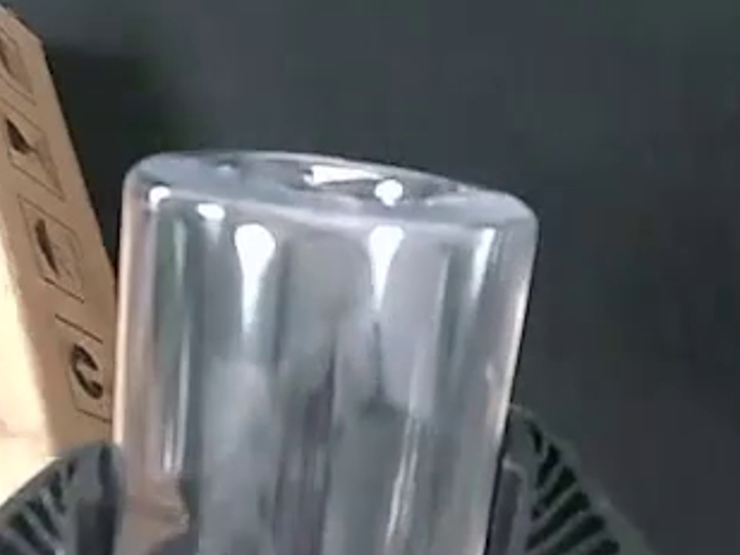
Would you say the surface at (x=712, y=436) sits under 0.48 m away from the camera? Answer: Yes.
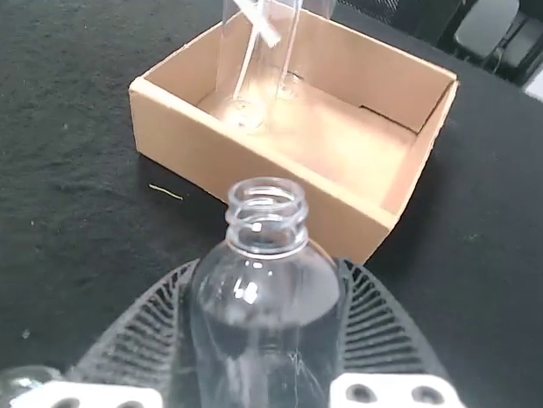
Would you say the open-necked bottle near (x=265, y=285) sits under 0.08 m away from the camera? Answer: No.
